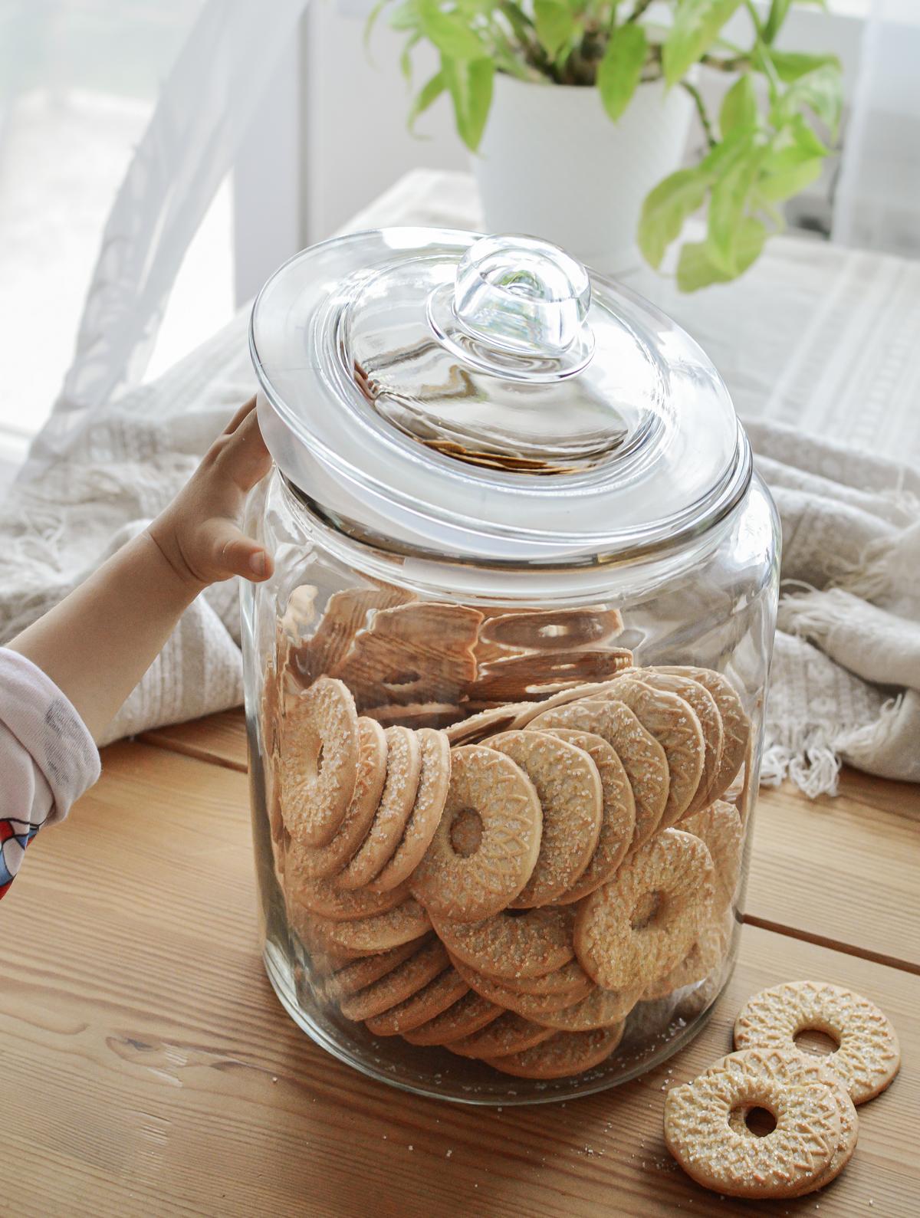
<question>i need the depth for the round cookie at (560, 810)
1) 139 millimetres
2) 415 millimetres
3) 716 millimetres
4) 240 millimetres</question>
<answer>3) 716 millimetres</answer>
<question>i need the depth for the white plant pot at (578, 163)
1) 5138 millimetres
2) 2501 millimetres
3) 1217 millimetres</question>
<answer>3) 1217 millimetres</answer>
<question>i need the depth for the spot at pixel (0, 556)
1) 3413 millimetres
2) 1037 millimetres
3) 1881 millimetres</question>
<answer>2) 1037 millimetres</answer>
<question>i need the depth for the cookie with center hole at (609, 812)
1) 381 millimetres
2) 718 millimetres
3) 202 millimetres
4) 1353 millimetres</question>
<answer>2) 718 millimetres</answer>
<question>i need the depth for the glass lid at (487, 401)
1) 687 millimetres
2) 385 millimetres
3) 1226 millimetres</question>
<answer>1) 687 millimetres</answer>
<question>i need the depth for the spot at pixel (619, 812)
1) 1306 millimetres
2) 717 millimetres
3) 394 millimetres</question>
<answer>2) 717 millimetres</answer>
